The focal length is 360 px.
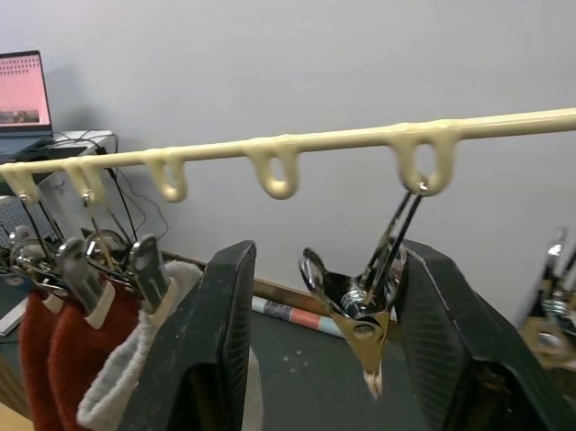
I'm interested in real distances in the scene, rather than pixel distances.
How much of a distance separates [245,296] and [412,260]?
4.0cm

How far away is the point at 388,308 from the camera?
0.100m

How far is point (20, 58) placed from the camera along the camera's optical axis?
97.6 centimetres

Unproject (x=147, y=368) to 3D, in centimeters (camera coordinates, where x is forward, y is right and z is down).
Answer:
(6.2, -2.4, 2.6)

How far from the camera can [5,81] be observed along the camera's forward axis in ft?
3.267

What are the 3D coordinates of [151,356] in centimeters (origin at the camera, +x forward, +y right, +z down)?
(6.3, -2.4, 2.5)

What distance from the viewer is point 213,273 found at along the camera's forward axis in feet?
0.258

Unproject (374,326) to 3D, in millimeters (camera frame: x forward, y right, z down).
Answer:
(102, 25, 32)

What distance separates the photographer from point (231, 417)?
0.214 feet

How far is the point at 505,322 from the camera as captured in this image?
68mm

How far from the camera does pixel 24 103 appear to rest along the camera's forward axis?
3.298 ft

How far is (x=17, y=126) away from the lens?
40.14 inches

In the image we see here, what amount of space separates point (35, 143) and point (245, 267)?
114.5 cm

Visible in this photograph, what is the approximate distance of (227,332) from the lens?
6.5 centimetres
